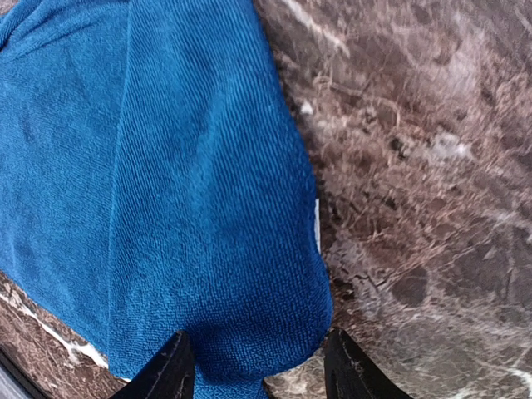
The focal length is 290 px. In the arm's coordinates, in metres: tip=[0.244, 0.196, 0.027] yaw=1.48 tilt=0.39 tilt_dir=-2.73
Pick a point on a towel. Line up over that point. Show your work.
Towel: pixel (158, 190)
Going straight down, the gripper lands at: (260, 340)
Gap right in the image ≈ -0.041 m
Gap up in the image ≈ 0.054 m
Image right, in the arm's axes = (cos(yaw), sin(yaw)) = (cos(1.48), sin(1.48)) = (0.091, 0.996)
Image up, in the arm's axes = (-sin(yaw), cos(yaw)) = (-0.996, 0.091)
Move = gap right × image right + gap up × image up = -0.041 × (0.091, 0.996) + 0.054 × (-0.996, 0.091) = (-0.058, -0.036) m
Target = tip + move = (0.244, 0.196) + (-0.058, -0.036) = (0.186, 0.160) m
Distance to move = √((-0.058)² + (-0.036)²) = 0.068 m
Lined up to begin with (within 0.02 m)? 0.068 ≥ 0.02, so no
